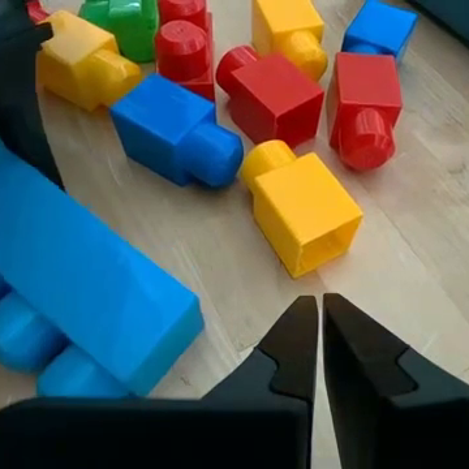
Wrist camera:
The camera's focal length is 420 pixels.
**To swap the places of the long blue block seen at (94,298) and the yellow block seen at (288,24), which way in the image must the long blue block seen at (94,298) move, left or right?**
right

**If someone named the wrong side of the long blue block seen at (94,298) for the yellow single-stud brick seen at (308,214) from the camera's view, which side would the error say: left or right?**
left

